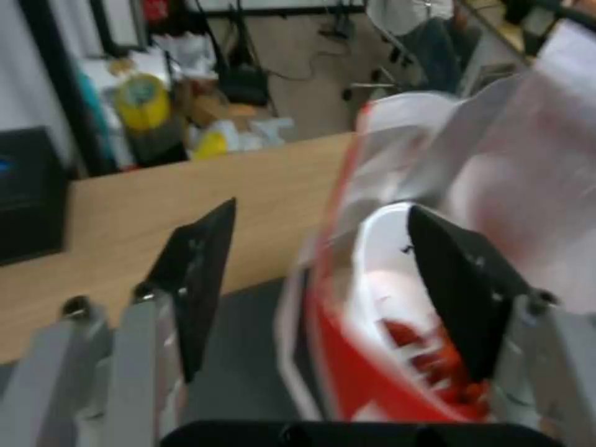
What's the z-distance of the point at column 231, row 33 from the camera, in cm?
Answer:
around 243.4 centimetres
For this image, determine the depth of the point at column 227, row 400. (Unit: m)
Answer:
around 0.393 metres
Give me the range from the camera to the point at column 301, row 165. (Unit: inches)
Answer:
around 24.8 inches
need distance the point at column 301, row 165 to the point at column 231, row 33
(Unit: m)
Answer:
around 2.165 metres
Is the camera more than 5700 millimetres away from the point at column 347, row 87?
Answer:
no
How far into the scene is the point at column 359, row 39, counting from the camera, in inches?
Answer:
around 113.1 inches
